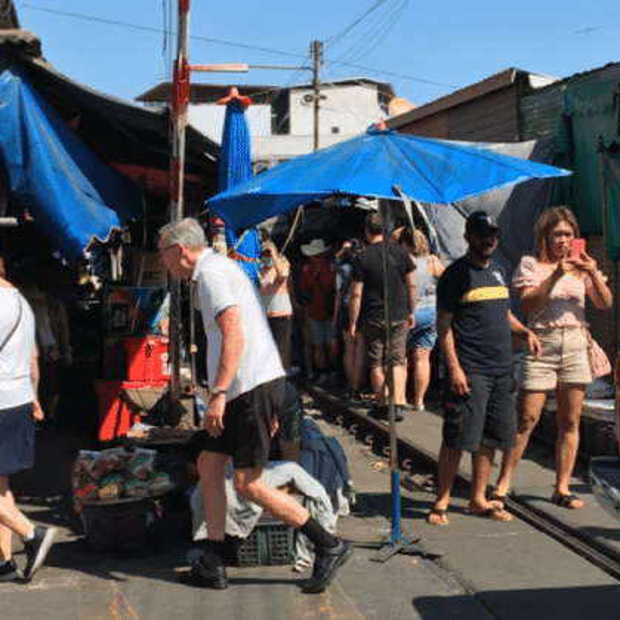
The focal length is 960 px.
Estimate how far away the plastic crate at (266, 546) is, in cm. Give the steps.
Edge pixels: (237, 549), (295, 549)
Physical size ≈ 32.8 cm
Size in the image = 295 - 237 = 58 px
Depth = focal length * physical size / size in the image = 960 * 32.8 / 58 = 542.9 cm
